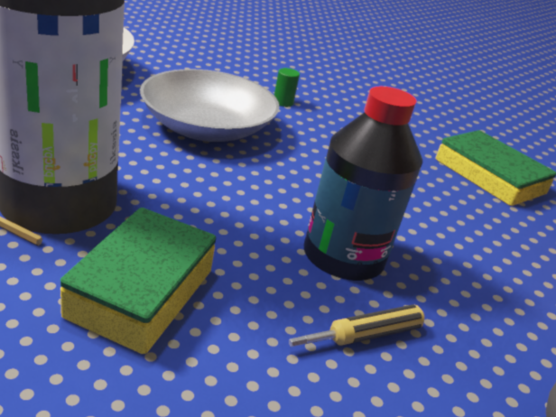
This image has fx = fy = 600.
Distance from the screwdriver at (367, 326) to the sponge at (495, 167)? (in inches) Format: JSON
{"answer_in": 10.6}

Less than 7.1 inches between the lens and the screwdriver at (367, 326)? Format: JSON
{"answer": false}

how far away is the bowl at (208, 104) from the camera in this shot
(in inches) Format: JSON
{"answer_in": 24.6}

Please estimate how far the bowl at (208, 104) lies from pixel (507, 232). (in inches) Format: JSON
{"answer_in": 12.3}

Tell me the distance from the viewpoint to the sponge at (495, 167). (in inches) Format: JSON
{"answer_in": 22.5}

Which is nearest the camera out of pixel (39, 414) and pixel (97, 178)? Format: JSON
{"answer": "pixel (39, 414)"}

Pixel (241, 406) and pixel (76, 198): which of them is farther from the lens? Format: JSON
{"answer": "pixel (76, 198)"}

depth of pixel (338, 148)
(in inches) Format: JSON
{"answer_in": 15.7}

